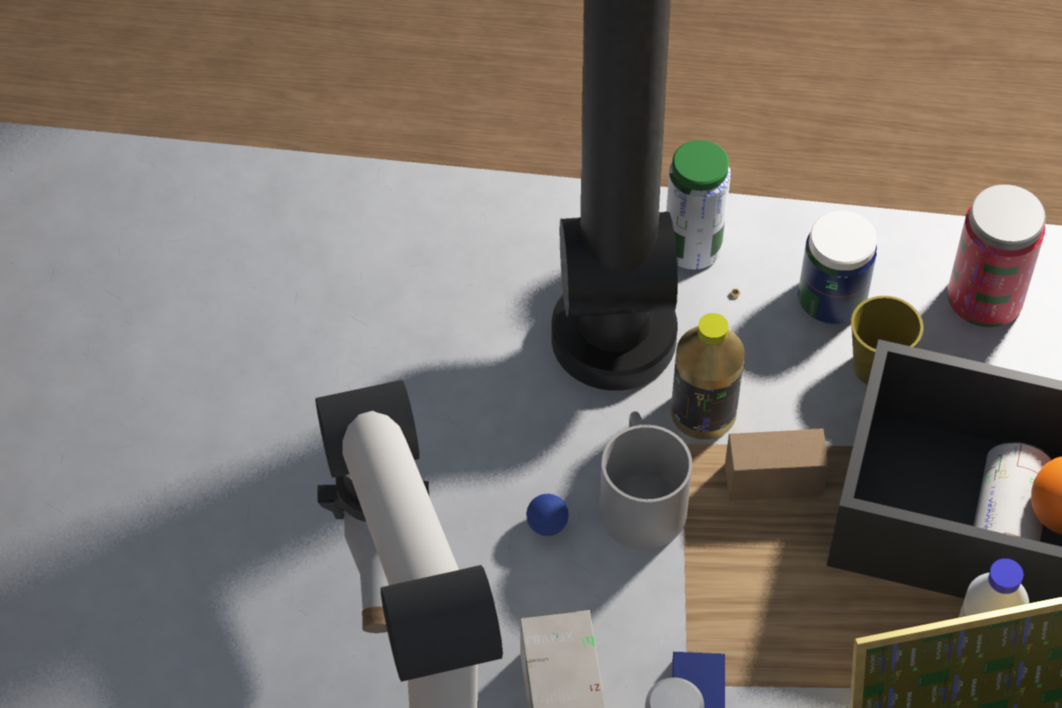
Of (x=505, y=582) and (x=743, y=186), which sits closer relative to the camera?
(x=505, y=582)

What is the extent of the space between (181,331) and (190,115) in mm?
1234

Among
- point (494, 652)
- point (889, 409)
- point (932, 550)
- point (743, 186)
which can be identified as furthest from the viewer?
point (743, 186)

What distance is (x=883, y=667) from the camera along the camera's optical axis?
7.001 feet

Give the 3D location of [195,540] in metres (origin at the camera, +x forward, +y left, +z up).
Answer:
(2.389, 0.338, -0.188)

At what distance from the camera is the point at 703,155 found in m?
2.47

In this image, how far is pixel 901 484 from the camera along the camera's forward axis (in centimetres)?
242.2

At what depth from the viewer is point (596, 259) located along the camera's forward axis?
235.7cm

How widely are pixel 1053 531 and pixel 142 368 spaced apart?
37.55 inches

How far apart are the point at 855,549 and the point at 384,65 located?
1668 millimetres

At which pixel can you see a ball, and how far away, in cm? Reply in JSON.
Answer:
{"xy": [547, 514], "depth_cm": 235.9}

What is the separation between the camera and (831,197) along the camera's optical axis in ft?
11.86

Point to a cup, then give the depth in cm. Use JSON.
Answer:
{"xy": [882, 325], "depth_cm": 249.1}

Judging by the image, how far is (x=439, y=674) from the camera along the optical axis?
1.78 metres

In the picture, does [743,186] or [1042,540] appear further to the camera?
[743,186]

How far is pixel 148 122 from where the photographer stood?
369.8cm

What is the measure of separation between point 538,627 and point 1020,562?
46.5 cm

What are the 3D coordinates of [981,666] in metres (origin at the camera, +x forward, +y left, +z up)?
(2.164, -0.411, -0.286)

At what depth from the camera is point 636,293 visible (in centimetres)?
237.4
